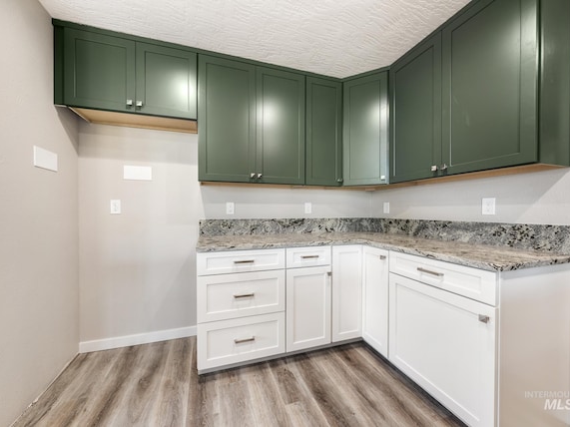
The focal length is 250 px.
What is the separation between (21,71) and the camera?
1329 mm

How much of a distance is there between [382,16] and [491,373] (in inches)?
81.4

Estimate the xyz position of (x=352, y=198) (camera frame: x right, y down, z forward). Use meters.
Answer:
(0.74, -0.17, 2.71)

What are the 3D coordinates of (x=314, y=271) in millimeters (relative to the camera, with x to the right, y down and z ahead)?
(226, 448, 1889)

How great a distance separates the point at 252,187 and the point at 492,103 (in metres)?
1.78

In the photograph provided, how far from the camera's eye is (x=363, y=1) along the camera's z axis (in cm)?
147

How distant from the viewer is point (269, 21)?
5.27ft

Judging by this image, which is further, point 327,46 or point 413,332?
point 327,46

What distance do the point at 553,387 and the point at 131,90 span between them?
3.08 m

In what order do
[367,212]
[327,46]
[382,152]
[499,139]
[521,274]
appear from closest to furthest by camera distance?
[521,274] < [499,139] < [327,46] < [382,152] < [367,212]

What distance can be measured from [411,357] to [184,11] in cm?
262

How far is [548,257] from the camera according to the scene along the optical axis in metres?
1.25

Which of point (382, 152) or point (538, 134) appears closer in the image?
point (538, 134)

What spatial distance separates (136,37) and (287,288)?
2136mm

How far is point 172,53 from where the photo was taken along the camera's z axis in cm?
183

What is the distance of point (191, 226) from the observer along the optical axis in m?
2.20

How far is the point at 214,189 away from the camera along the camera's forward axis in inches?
88.2

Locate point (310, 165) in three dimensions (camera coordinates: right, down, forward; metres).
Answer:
(0.23, -0.44, 2.25)

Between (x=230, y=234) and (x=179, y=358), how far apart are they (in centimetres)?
104

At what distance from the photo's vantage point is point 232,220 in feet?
7.37

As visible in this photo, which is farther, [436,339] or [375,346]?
[375,346]

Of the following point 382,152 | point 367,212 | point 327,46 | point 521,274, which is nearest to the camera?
point 521,274

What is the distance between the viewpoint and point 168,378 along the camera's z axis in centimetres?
165
